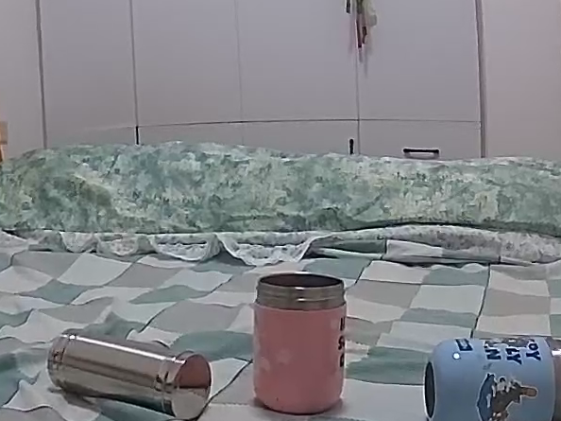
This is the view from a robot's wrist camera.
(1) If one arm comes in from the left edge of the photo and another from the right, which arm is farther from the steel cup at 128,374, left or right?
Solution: right
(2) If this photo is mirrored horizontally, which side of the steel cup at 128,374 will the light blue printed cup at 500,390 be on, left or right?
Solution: left
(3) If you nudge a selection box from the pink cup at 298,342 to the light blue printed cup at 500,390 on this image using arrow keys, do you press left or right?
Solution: right
